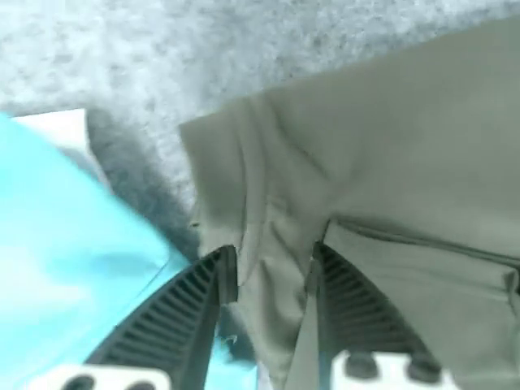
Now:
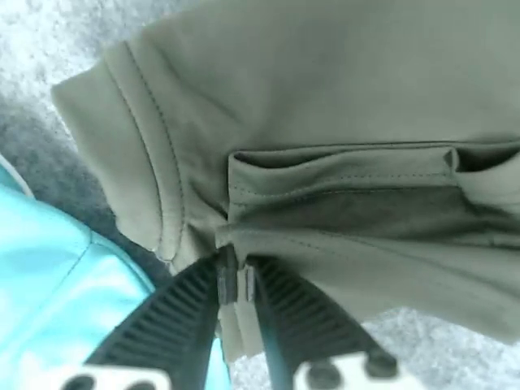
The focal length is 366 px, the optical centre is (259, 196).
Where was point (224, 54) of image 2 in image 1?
[322, 114]
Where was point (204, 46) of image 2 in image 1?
[308, 106]
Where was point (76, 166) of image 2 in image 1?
[160, 187]
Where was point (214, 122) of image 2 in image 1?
[300, 168]
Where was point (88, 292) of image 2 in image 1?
hidden
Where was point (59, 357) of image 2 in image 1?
hidden
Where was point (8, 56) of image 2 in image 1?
[126, 86]
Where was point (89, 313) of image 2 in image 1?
hidden
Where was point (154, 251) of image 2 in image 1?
hidden
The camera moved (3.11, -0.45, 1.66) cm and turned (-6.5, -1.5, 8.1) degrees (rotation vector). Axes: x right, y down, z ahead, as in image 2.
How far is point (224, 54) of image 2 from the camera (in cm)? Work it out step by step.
Match in image 1: (322, 114)
Lens distortion: small
With the camera's turn undone = (322, 114) rotated by (6.5, 1.5, -8.1) degrees = (319, 59)
Shift in x = 319 − 224 = 95 px
Pixels from centre = 319 − 259 = 60 px
Depth = (focal length × move right − pixels from centre × move ahead) / shift = (366 × 3.11 − 60 × 1.66) / 95 = (1138.26 − 99.6) / 95 = 1038.66 / 95 = 10.9 cm
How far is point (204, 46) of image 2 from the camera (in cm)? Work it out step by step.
Match in image 1: (308, 106)
Lens distortion: small
With the camera's turn undone = (308, 106) rotated by (6.5, 1.5, -8.1) degrees = (303, 53)
Shift in x = 303 − 204 = 99 px
Pixels from centre = 303 − 259 = 44 px
Depth = (focal length × move right − pixels from centre × move ahead) / shift = (366 × 3.11 − 44 × 1.66) / 99 = (1138.26 − 73.04) / 99 = 1065.22 / 99 = 10.8 cm
